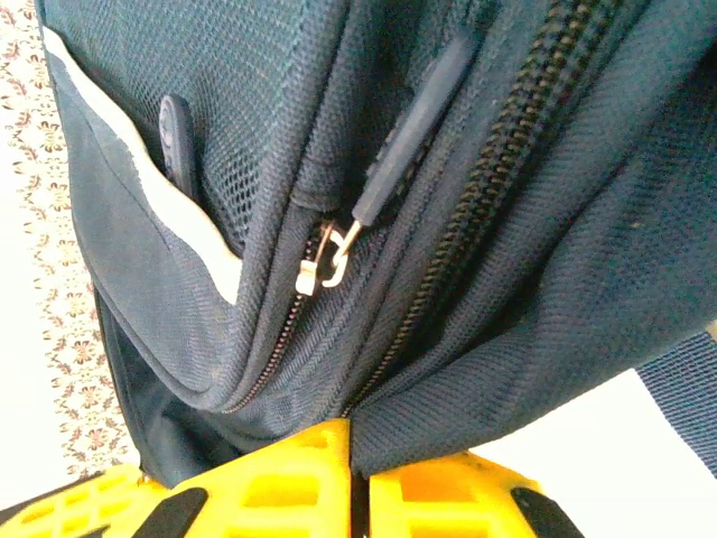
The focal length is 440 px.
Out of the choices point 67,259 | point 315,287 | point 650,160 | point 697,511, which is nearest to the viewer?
point 650,160

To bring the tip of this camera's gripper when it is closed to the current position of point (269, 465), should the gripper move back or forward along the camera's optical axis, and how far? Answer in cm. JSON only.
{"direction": "back", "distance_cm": 2.3}

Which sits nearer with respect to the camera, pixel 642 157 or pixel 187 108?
pixel 642 157

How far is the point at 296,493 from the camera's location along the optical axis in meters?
0.071

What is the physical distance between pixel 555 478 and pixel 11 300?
1.690 feet

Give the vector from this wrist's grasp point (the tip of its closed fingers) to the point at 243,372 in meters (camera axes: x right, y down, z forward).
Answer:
(-0.026, -0.013, 0.005)

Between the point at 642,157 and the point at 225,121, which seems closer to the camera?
the point at 642,157

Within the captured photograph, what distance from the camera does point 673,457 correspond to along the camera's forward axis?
126 millimetres

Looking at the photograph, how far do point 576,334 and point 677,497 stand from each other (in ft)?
0.355

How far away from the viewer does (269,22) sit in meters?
0.070

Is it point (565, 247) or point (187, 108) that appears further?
point (187, 108)

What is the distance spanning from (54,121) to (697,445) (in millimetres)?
531

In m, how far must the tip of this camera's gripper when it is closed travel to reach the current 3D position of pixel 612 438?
0.092

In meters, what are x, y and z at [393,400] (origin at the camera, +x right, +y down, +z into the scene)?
(0.006, 0.022, 0.076)

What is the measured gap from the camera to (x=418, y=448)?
67mm

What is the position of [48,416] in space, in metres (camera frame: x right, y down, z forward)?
(-0.353, 0.162, 0.496)

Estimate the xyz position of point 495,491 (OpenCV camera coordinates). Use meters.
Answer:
(0.019, 0.031, 0.062)

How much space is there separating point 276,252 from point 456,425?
41mm

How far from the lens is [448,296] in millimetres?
75

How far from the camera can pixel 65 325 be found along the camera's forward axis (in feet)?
1.579

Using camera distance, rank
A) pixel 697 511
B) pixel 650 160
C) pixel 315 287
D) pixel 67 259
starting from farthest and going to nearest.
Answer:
pixel 67 259, pixel 697 511, pixel 315 287, pixel 650 160

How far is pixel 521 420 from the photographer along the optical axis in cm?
6.4

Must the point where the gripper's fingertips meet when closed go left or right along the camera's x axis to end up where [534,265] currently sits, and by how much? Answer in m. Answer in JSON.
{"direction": "right", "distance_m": 0.025}

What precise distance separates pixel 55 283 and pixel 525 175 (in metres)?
0.531

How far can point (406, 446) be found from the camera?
0.068 metres

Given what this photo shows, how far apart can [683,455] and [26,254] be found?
53.9 centimetres

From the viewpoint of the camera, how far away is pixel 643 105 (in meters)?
0.052
